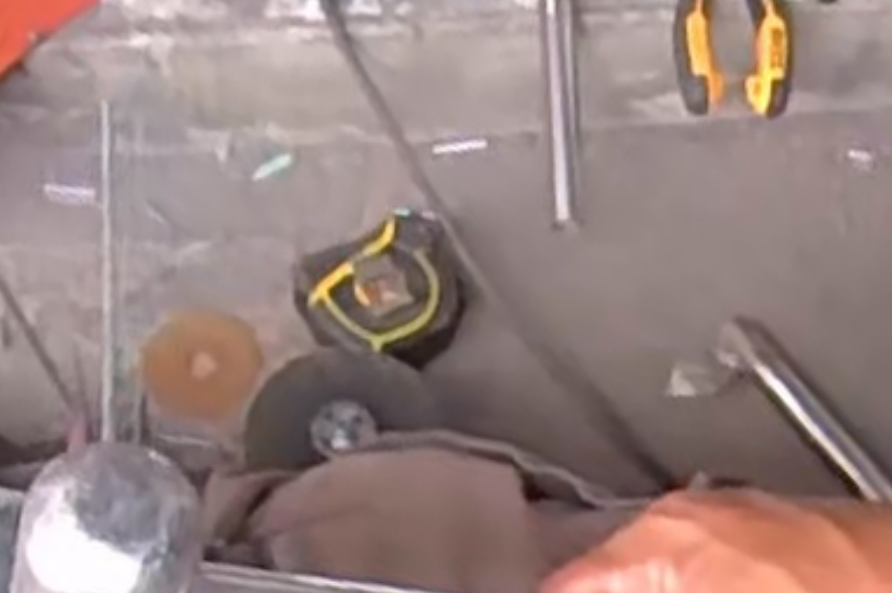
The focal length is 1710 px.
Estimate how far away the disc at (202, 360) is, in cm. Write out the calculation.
Opposite edges: (140, 367), (264, 367)
True span ≈ 6.7 cm
Span in the image = 264 - 140 = 124 px
Depth = focal length × true span / span in the image = 1710 × 6.7 / 124 = 92.4 cm
